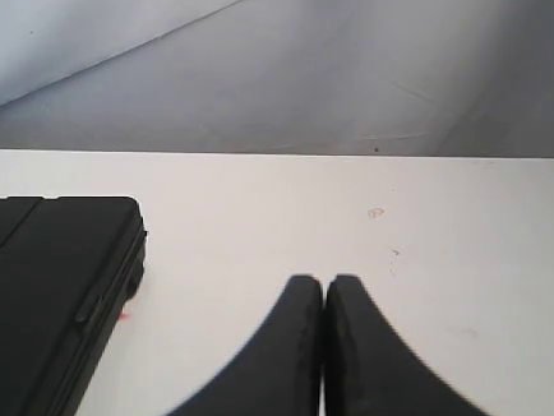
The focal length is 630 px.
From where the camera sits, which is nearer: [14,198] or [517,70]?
[14,198]

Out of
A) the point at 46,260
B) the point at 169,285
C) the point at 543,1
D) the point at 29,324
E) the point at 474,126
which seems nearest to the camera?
the point at 29,324

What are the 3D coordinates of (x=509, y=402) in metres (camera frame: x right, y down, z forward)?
(0.140, 0.116, 0.378)

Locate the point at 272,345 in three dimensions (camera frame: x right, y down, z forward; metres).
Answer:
(-0.001, 0.019, 0.089)

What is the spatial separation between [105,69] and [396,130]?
0.462 meters

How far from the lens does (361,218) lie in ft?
1.887

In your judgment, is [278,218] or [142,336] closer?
[142,336]

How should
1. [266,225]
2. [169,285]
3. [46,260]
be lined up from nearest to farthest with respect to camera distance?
[46,260] → [169,285] → [266,225]

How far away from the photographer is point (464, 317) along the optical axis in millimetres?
449

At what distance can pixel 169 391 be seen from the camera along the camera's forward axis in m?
0.396

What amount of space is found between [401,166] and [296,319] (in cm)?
59.4

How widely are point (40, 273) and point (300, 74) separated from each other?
2.077 ft

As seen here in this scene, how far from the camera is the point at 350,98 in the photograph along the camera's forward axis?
98.0cm

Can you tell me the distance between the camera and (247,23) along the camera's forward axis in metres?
0.923

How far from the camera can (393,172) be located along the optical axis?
2.168 ft

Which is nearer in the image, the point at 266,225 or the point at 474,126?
the point at 266,225

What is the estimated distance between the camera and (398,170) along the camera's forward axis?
2.188 ft

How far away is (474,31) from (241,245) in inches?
22.61

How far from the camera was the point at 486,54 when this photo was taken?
3.045 ft

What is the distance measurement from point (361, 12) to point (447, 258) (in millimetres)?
516

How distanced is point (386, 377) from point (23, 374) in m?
0.294

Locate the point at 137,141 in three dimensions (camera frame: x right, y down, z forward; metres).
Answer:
(-0.225, -0.109, 1.030)

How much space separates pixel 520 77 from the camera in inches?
37.05
